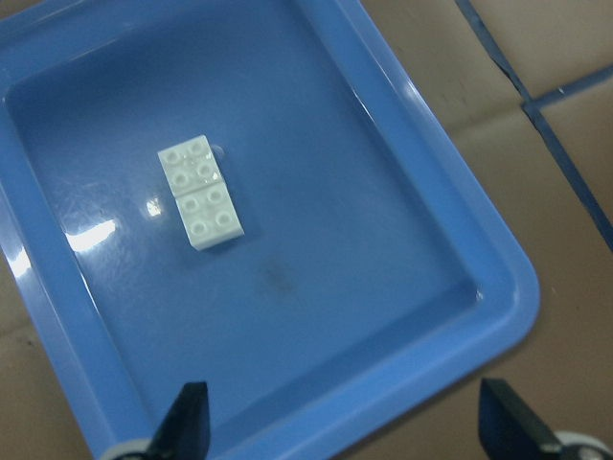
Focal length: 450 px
Query: Would you say the blue tray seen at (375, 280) is less than 70mm from the gripper's fingertips?
Result: no
